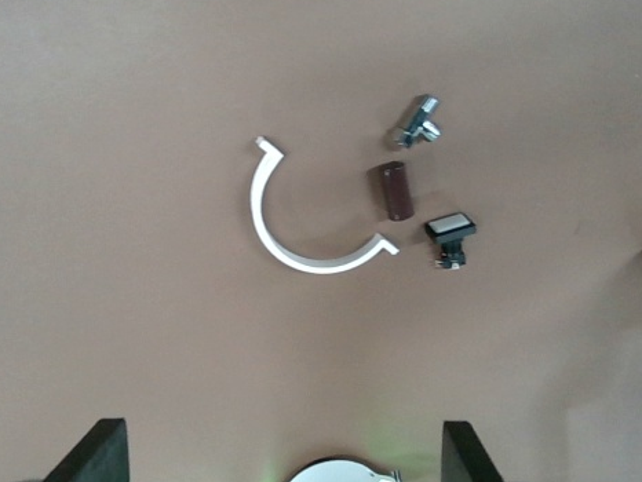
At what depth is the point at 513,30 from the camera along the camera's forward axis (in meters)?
0.572

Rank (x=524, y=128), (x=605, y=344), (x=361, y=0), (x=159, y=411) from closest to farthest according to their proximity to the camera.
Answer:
(x=361, y=0), (x=524, y=128), (x=159, y=411), (x=605, y=344)

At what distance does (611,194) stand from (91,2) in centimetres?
61.9

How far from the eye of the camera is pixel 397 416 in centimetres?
72.1

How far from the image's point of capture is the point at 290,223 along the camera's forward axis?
23.67 inches

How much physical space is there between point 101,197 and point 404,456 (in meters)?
0.529

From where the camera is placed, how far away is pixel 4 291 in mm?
570

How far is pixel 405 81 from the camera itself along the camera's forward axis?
1.872 ft

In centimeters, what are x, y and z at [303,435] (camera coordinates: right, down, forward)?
(-2.3, 26.0, 70.5)

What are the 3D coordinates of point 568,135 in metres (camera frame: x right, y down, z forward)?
(0.289, -0.123, 0.625)

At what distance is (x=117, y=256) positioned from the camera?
57.9cm

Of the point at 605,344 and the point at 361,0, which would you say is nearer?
the point at 361,0

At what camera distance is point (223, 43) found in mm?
526

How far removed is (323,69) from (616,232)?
1.416 feet

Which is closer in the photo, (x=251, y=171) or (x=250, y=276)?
(x=251, y=171)

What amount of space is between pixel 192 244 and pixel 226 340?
0.128 m

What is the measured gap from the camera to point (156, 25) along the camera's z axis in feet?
1.673

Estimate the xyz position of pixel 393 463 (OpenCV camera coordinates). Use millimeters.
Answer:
(102, 315, 747)

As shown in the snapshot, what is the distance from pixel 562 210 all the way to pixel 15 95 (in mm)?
617

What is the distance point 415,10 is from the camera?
547 millimetres

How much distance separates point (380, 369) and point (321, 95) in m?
0.353

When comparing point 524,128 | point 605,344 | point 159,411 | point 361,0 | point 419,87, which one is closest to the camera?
point 361,0
